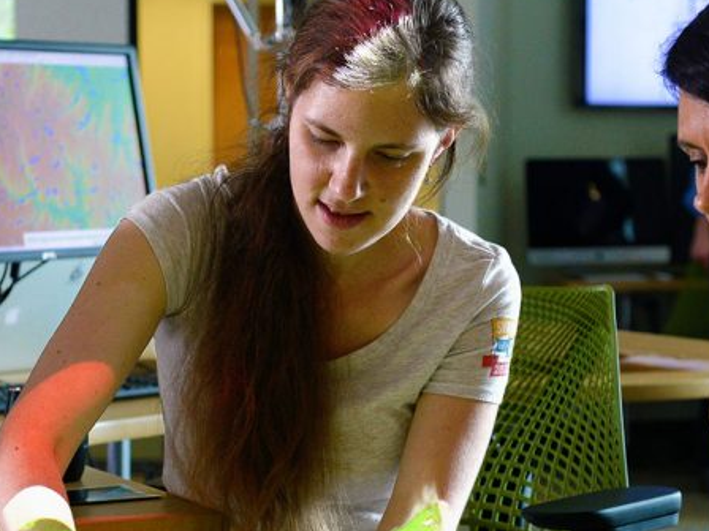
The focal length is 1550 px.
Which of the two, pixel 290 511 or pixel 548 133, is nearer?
pixel 290 511

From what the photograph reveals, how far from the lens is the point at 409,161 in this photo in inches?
66.5

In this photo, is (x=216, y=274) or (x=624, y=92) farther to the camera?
(x=624, y=92)

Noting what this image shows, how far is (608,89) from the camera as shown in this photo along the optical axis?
6.65 m

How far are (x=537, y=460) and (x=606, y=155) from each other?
185 inches

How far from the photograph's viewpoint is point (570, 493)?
212 centimetres

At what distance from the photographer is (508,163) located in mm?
6574

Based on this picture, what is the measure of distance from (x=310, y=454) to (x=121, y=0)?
5.01 m

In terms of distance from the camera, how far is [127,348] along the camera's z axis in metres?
1.68

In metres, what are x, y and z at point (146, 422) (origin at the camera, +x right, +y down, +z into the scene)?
(-0.30, 0.23, 2.25)

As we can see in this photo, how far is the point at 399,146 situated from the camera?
167 centimetres

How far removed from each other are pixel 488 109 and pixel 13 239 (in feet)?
3.19

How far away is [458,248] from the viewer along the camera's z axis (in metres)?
1.86

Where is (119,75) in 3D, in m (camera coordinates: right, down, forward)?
(-0.41, -0.33, 2.73)

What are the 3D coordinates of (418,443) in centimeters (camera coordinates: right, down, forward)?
(7, 20, 173)

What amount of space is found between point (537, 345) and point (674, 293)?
4411mm

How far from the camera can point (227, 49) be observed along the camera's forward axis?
34.0 ft

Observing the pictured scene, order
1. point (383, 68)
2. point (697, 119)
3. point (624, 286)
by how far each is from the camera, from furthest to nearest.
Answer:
point (624, 286) > point (383, 68) > point (697, 119)

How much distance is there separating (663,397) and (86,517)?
128 cm

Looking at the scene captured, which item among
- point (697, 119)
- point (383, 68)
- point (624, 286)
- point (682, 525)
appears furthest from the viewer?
point (624, 286)

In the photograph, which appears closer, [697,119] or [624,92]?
[697,119]

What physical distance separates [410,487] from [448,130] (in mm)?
400

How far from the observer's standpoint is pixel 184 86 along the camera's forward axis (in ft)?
33.3
